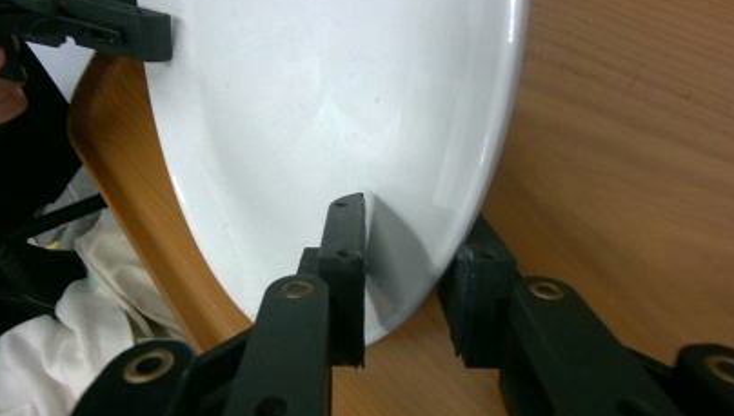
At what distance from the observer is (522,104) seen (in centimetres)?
13.4

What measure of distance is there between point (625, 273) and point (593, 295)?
11mm

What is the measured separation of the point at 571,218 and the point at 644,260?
22 mm

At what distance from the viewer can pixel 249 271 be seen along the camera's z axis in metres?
0.166

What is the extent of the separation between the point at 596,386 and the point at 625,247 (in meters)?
0.078

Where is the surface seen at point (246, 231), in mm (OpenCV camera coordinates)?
(-52, 10, 169)

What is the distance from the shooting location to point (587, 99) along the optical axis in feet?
0.409

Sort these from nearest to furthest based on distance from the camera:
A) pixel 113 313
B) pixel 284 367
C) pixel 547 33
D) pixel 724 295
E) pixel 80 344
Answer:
pixel 284 367 < pixel 724 295 < pixel 547 33 < pixel 80 344 < pixel 113 313

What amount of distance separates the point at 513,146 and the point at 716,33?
6.2 cm

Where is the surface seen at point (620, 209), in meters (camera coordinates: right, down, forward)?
(0.074, 0.001, 0.115)

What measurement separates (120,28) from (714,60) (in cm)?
21.9

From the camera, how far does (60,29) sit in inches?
6.67

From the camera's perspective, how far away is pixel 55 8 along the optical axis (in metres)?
0.164

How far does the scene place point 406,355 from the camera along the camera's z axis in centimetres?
13.7

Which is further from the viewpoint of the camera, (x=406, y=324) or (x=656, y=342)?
(x=406, y=324)

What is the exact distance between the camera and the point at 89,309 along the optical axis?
279 millimetres

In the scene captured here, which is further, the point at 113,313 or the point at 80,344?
the point at 113,313

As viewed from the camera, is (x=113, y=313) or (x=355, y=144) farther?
(x=113, y=313)

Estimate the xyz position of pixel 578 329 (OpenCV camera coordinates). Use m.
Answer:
(0.033, 0.019, 0.061)

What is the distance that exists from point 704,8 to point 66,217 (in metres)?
1.810

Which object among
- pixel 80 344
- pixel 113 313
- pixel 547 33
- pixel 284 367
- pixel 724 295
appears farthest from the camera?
pixel 113 313

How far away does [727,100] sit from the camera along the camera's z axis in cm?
10.8

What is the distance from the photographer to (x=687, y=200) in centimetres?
10.8
